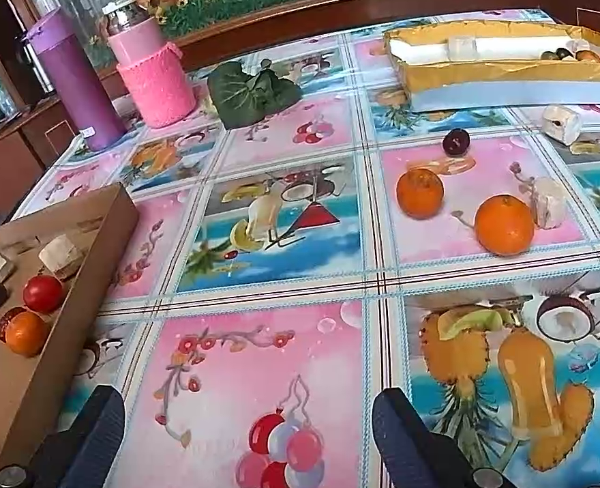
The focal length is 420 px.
- Between the yellow box @ column 526, row 72 and pixel column 327, row 376, which is nearer the lens? Answer in JSON.
- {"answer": "pixel column 327, row 376"}
- quick q: pixel column 22, row 225 farther from cam than the dark plum @ column 455, row 142? Answer in JSON.
- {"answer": true}
- Can you tell how far pixel column 432, row 134 is from the camera in centimeters? Answer in JSON.
- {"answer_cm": 33.9}
- Find the distance between pixel column 436, row 138 and the camera. Measure in centimeters. Answer in JSON.
- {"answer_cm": 33.1}
